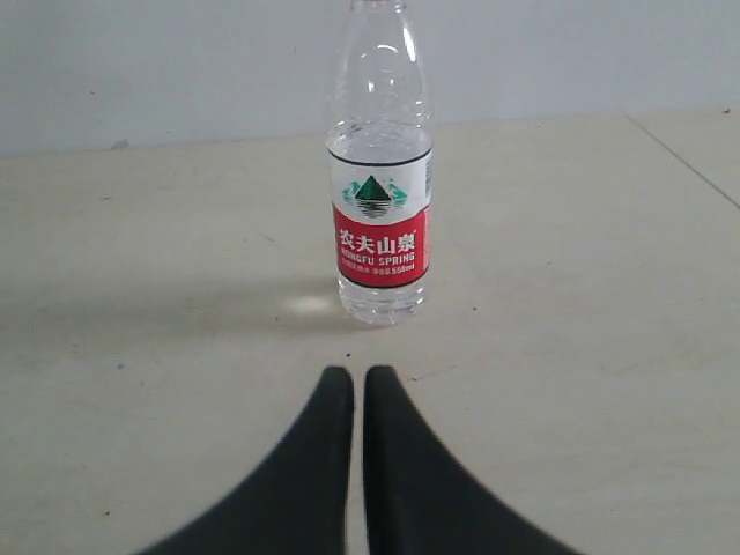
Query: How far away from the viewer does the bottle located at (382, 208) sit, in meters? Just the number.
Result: 0.339
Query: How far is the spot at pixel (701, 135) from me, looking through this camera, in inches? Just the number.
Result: 24.2
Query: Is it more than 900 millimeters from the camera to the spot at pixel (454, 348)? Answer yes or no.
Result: No.
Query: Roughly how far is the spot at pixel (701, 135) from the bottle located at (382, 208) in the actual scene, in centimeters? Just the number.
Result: 45.3
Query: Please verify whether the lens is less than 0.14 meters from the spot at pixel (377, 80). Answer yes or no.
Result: No.
